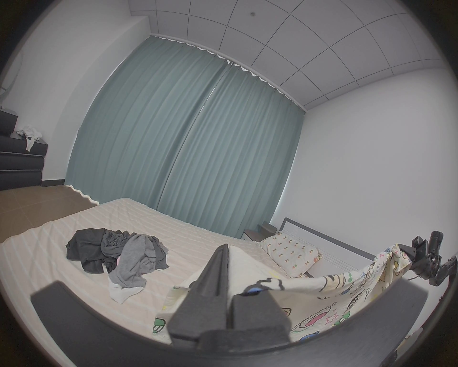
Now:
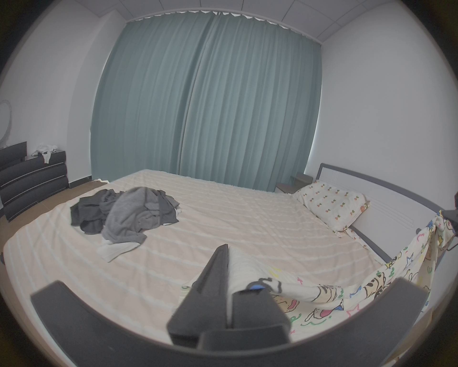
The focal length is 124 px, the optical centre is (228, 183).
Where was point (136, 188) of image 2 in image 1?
[137, 235]
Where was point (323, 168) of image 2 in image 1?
[286, 222]
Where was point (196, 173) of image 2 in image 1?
[174, 211]
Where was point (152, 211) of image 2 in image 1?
[150, 258]
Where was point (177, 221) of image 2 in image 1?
[167, 266]
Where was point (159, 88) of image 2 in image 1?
[158, 121]
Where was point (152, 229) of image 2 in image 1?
[148, 273]
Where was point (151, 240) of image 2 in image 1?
[151, 284]
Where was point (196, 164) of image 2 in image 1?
[175, 202]
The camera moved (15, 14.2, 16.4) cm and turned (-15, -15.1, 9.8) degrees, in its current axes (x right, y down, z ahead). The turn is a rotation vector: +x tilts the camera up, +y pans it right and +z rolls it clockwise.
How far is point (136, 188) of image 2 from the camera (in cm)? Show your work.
Match in image 1: (137, 235)
Lens distortion: too large to triangulate
Depth ≈ 45.6 cm
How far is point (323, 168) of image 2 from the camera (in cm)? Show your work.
Match in image 1: (286, 222)
Lens distortion: too large to triangulate
Depth ≈ 119.7 cm
